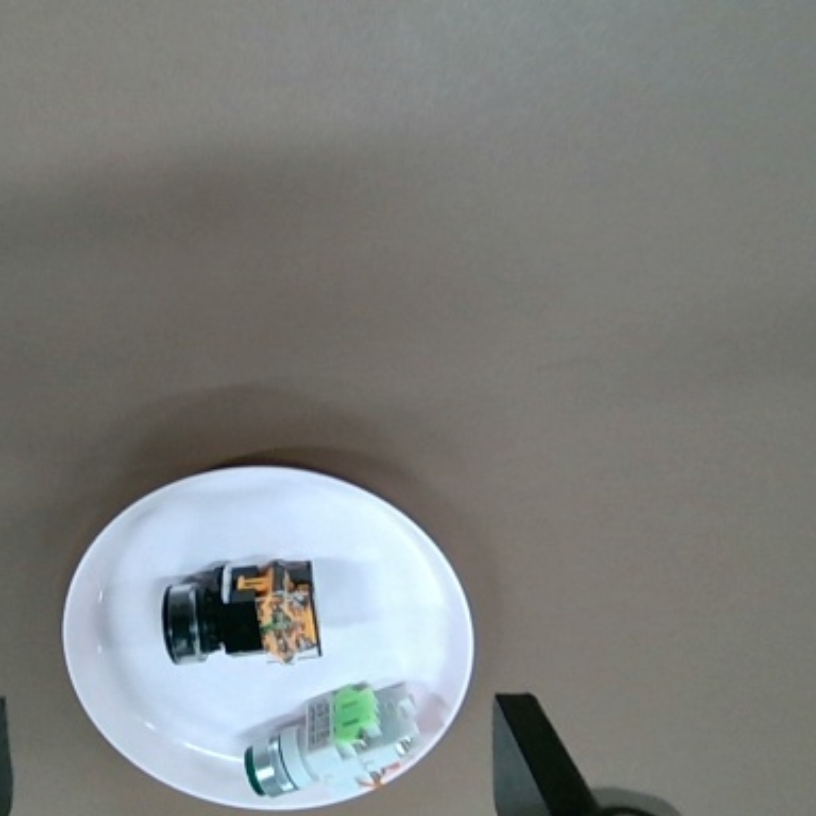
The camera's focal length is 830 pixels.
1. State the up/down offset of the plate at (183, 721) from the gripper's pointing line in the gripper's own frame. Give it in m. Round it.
Down: 0.12 meters.
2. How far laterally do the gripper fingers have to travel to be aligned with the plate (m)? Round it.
Left: 0.05 meters.
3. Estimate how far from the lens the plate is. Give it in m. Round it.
0.40 meters.
